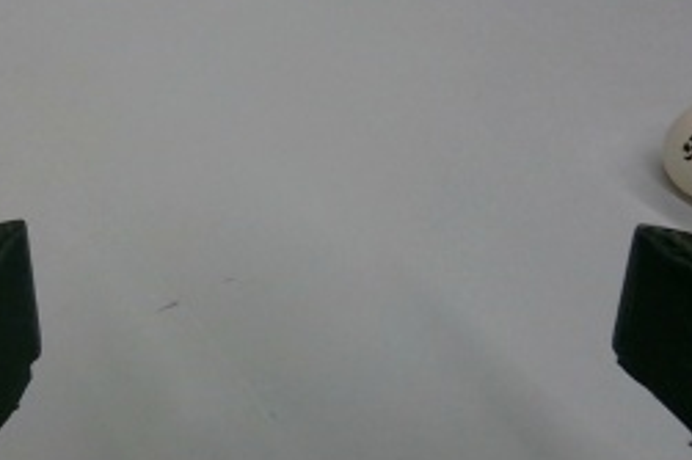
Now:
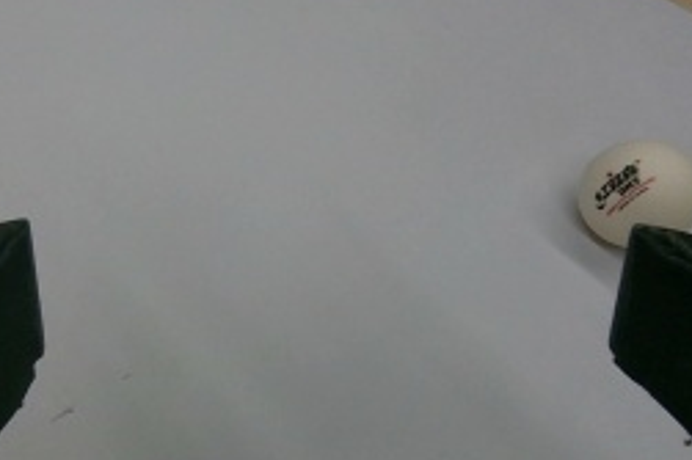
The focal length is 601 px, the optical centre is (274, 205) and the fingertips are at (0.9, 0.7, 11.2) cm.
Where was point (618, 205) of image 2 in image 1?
out of view
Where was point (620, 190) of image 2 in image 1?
out of view
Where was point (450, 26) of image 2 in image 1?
[524, 14]
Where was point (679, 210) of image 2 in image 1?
out of view
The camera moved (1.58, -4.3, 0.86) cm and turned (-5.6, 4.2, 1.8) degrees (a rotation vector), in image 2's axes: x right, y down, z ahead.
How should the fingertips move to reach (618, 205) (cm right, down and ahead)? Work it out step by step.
In image 1: out of view, so can't triangulate
Depth by eye ~ 20.5 cm
Right of the camera = (x - centre x) * depth / focal length = (618 - 274) * 20.5 / 601 = 11.7 cm
Down from the camera = (y - centre y) * depth / focal length = (205 - 205) * 20.5 / 601 = 0.0 cm
Offset = (right, down, depth) - fingertips = (11.7, 0.0, 20.5) - (0.9, 0.7, 11.2) = (10.8, -0.7, 9.3) cm
Is that point where the fingertips would close? no
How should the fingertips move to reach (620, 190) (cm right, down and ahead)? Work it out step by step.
In image 1: out of view, so can't triangulate
Depth by eye ~ 20.5 cm
Right of the camera = (x - centre x) * depth / focal length = (620 - 274) * 20.5 / 601 = 11.8 cm
Down from the camera = (y - centre y) * depth / focal length = (190 - 205) * 20.5 / 601 = -0.5 cm
Offset = (right, down, depth) - fingertips = (11.8, -0.5, 20.5) - (0.9, 0.7, 11.2) = (10.9, -1.2, 9.3) cm
Is that point where the fingertips would close? no
